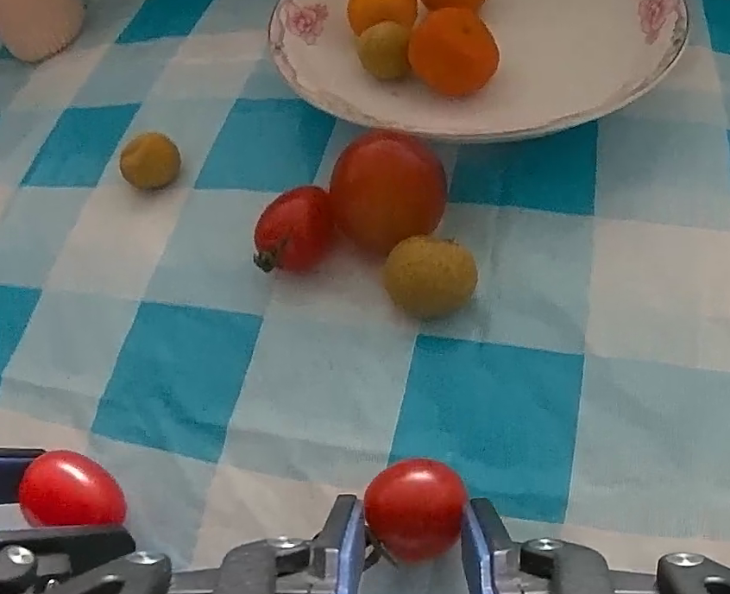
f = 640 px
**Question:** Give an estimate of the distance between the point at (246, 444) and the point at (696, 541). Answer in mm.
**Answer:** They're about 146 mm apart.

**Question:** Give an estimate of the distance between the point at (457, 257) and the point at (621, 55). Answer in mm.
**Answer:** They're about 133 mm apart.

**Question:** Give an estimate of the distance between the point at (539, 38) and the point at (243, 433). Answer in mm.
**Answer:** They're about 216 mm apart.

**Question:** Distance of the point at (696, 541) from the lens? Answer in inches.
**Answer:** The camera is 6.3 in from the point at (696, 541).

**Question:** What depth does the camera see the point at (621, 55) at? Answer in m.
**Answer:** Maybe 0.252 m.

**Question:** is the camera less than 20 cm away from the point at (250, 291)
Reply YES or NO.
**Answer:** NO

